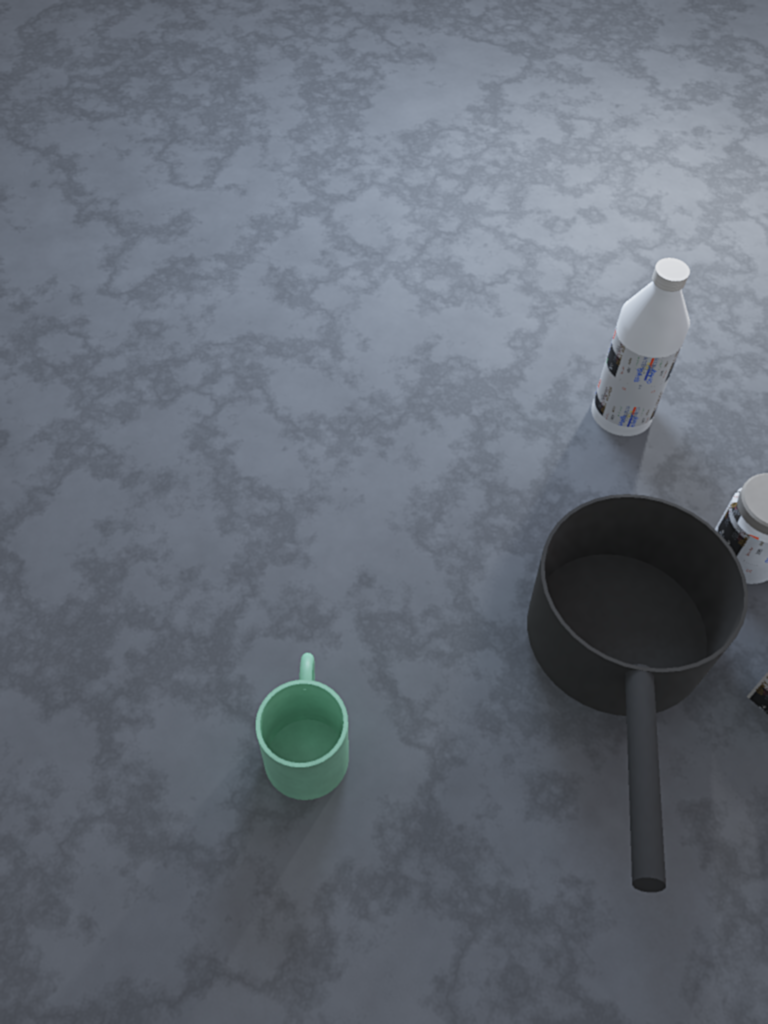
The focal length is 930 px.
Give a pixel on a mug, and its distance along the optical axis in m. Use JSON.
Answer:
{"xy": [303, 736], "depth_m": 0.780}

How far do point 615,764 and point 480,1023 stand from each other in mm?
227

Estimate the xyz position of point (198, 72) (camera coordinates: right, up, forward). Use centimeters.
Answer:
(-26.9, 63.6, 134.8)

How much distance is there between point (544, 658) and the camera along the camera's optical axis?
0.81 metres

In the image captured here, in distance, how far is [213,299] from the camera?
1081 mm

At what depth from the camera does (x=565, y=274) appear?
111.9cm

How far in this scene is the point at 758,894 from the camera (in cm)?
72.0

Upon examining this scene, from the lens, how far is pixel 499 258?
3.717ft

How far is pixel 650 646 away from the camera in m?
0.83

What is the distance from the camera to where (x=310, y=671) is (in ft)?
2.44

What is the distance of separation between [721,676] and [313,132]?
0.89m

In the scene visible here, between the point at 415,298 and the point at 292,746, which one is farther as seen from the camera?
the point at 415,298

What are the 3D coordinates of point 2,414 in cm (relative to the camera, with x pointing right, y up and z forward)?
(-40.0, 10.2, 97.6)

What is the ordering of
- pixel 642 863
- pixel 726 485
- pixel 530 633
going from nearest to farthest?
pixel 642 863 → pixel 530 633 → pixel 726 485

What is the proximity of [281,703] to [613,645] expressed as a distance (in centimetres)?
30.3

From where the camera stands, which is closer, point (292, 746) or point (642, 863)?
point (642, 863)

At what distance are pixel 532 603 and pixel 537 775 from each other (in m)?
0.15

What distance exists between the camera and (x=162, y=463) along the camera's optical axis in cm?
94.4
